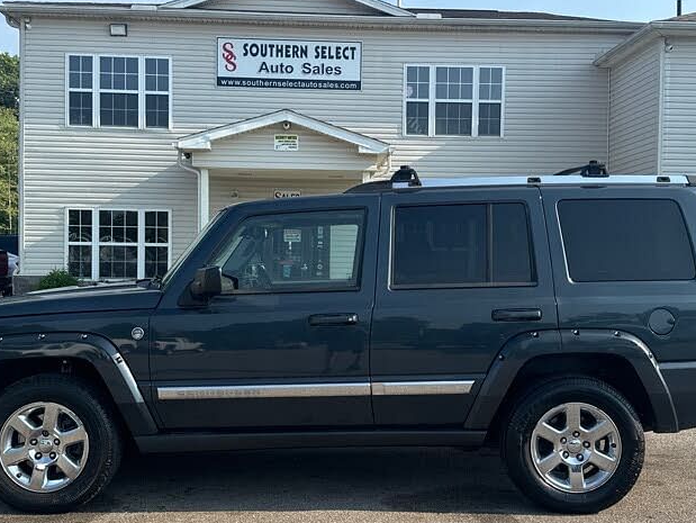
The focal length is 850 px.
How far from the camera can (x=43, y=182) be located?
59.4 feet

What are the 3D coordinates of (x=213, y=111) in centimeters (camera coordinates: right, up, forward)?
(-289, 320, 1828)

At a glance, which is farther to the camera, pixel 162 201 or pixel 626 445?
pixel 162 201

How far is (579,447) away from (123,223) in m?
14.9

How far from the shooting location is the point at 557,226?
201 inches

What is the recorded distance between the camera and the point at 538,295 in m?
4.97

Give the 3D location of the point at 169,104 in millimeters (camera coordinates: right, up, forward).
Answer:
(-3819, 3360, 18217)

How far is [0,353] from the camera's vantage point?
16.2ft

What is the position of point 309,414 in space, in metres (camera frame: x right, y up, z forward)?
(-0.22, -0.90, 4.96)

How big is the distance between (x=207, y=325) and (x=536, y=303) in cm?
192

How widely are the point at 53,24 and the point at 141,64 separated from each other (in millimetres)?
1968

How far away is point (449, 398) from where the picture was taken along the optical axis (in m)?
4.95

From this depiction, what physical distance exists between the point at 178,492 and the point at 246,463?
75 cm

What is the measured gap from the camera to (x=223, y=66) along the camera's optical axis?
18.2 meters

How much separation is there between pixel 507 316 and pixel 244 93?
14.2 metres

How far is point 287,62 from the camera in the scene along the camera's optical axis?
18271mm

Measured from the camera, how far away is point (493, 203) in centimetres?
514

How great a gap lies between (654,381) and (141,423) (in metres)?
2.99

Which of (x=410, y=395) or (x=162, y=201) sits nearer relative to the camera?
(x=410, y=395)

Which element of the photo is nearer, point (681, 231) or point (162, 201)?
point (681, 231)

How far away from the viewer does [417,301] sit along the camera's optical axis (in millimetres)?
4954
